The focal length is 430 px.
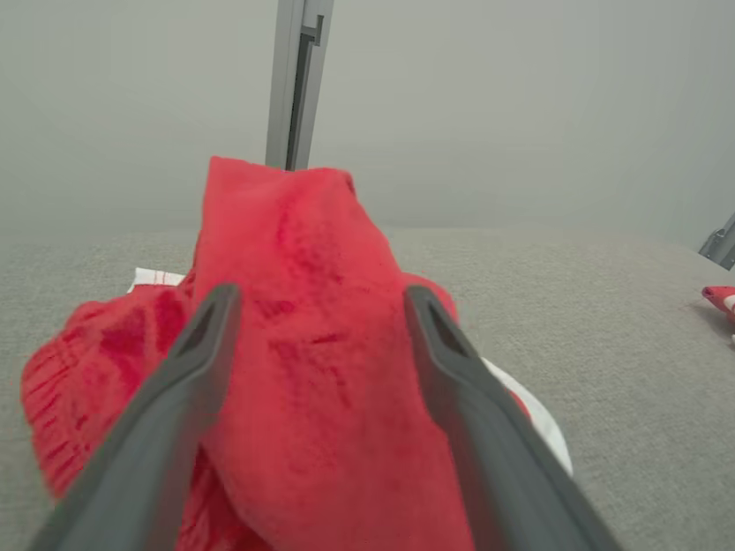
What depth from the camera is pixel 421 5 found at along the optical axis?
547mm

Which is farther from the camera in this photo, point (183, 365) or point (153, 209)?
point (153, 209)

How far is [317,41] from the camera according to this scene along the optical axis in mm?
536

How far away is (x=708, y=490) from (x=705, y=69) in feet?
2.59

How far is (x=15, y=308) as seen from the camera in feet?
0.73

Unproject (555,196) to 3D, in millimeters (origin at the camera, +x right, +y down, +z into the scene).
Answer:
(347, -148, 814)

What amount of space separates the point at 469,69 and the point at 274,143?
299 mm

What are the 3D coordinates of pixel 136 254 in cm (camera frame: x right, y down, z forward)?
(-16.2, -1.5, 29.2)

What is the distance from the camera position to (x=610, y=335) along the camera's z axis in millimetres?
307

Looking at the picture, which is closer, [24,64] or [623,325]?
[623,325]

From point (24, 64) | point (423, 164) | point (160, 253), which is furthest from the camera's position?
point (423, 164)

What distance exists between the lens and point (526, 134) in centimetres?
71.6

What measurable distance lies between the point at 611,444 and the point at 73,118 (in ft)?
1.98

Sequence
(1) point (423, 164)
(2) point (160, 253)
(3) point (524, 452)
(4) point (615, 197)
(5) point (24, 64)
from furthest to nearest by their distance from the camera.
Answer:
(4) point (615, 197) → (1) point (423, 164) → (5) point (24, 64) → (2) point (160, 253) → (3) point (524, 452)

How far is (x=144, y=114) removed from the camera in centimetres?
50.6

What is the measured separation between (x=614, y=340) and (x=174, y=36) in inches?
20.92

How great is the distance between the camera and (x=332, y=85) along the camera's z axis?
572 millimetres

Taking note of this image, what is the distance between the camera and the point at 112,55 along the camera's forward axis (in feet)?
1.50

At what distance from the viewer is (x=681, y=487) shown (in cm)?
21.3

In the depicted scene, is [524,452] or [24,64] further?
[24,64]

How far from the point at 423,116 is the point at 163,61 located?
360mm

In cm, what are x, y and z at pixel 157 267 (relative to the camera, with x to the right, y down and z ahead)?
(-13.9, -0.6, 27.8)

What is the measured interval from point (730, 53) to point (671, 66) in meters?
0.12
